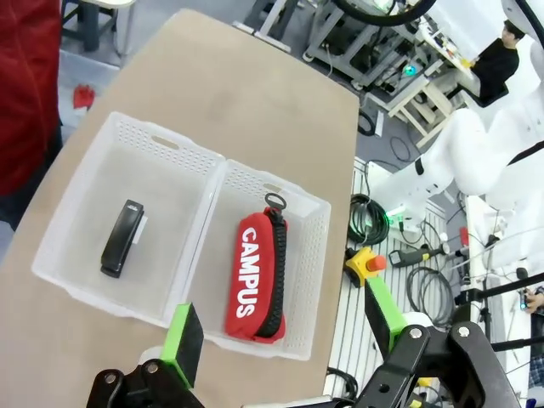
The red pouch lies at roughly 42.2 cm from the camera.
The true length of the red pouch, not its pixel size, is 20.1 cm.
